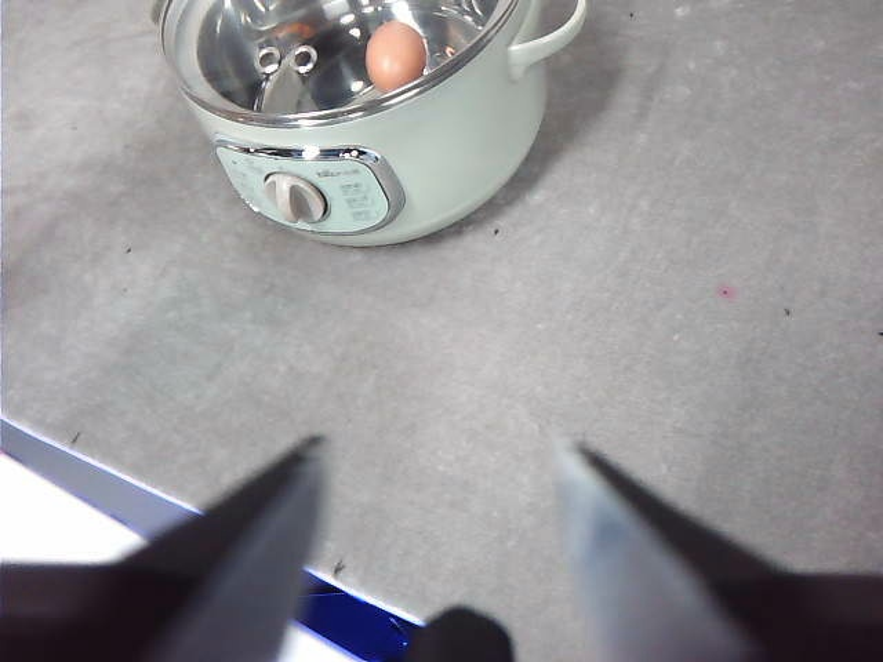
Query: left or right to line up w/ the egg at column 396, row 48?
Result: left
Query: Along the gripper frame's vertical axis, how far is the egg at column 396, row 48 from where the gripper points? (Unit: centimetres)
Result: up 9.7 centimetres
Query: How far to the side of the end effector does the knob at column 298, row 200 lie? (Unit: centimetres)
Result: left 9.3 centimetres
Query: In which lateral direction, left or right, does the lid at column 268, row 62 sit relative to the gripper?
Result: left
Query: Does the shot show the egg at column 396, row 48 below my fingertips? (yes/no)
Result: no
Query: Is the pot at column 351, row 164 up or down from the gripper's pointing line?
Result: up
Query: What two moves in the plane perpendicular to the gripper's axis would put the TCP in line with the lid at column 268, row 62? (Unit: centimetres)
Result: left 13.1 centimetres / up 8.9 centimetres
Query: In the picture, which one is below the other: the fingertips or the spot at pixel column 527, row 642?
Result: the spot at pixel column 527, row 642
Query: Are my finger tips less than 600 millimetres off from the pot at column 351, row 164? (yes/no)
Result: yes
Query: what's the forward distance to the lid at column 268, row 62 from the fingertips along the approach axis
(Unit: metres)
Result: about 0.373 metres
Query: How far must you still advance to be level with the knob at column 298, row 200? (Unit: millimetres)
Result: about 268 millimetres
